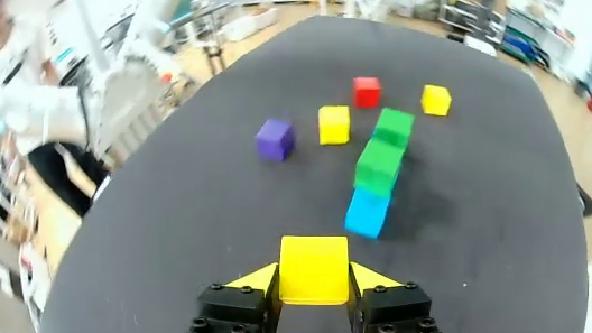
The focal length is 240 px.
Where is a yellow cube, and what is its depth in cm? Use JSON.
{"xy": [313, 270], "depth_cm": 10.0}
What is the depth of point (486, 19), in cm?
156.4
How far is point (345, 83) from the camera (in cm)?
34.6
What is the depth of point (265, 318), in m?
0.070
